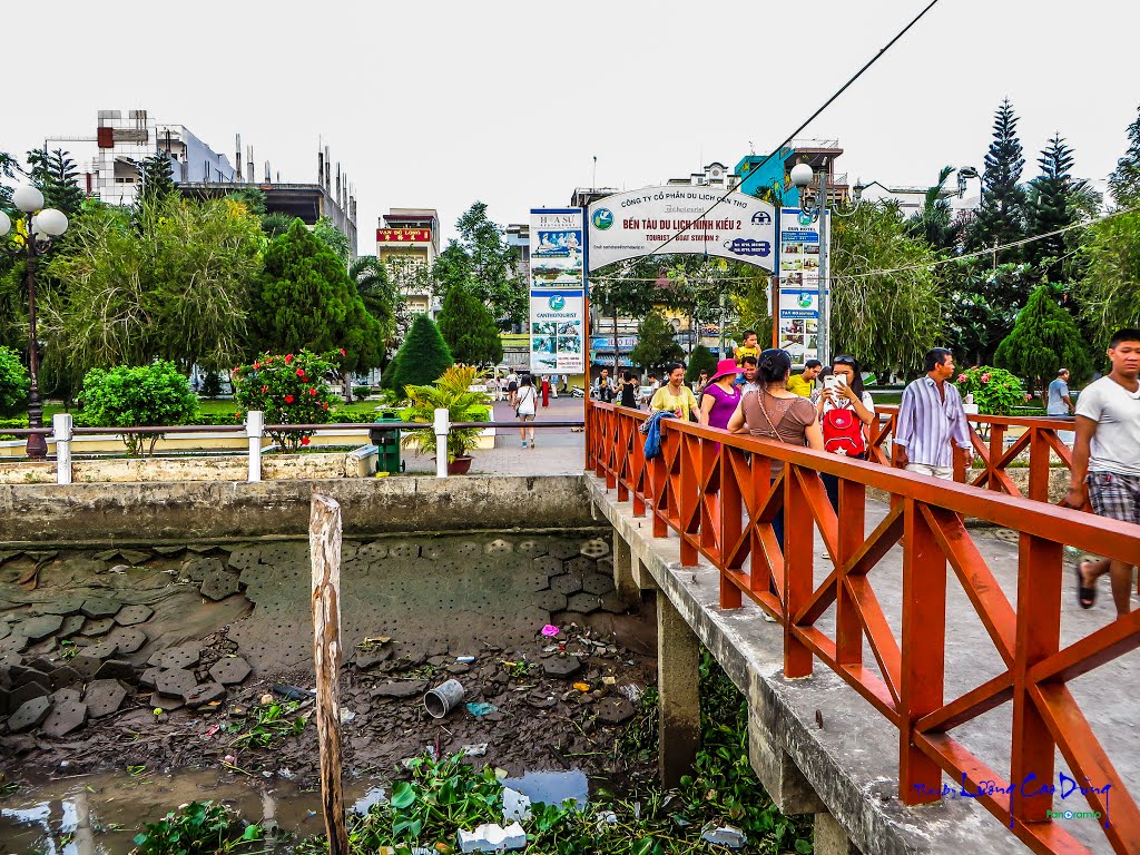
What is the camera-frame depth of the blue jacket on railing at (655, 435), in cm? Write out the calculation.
Opposite edges: (665, 410), (645, 458)
Physical span across the view ≈ 39.1 cm
Span in the image = √((665 - 645)² + (458 - 410)²) = 52 px
Focal length ≈ 790 px
Depth = focal length × physical span / span in the image = 790 × 39.1 / 52 = 594.0 cm
